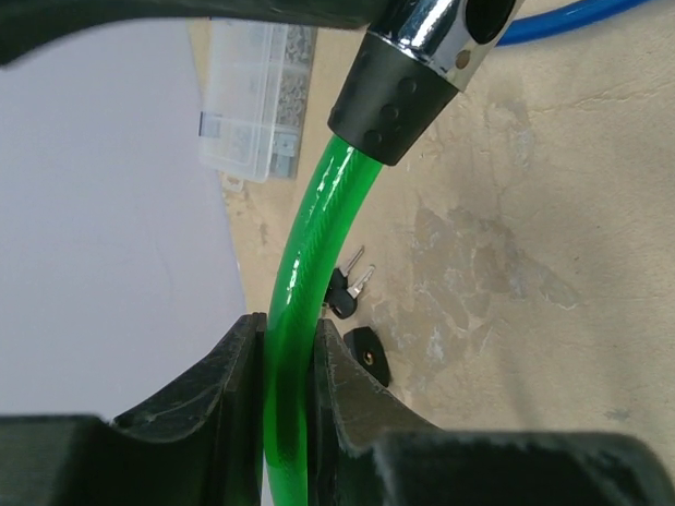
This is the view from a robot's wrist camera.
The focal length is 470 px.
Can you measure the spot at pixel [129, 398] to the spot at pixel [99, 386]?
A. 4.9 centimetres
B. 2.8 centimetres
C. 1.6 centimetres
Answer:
B
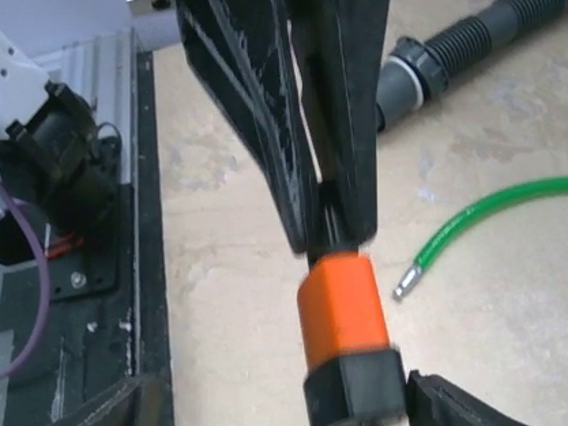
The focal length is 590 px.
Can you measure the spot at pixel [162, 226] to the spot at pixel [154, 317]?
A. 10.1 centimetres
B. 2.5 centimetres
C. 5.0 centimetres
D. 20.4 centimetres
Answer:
A
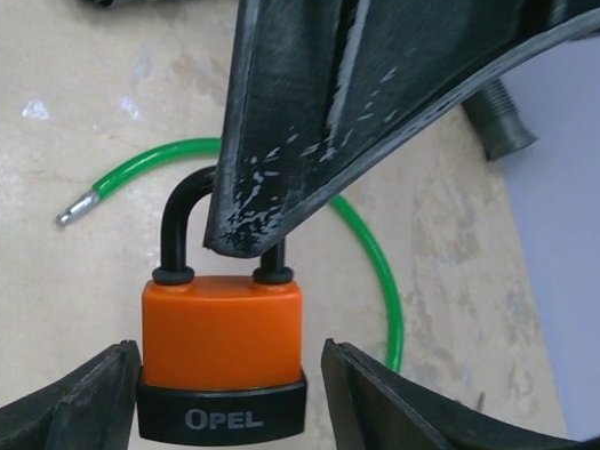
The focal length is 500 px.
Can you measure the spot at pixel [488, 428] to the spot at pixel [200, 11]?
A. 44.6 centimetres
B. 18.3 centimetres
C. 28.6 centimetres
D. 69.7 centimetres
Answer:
A
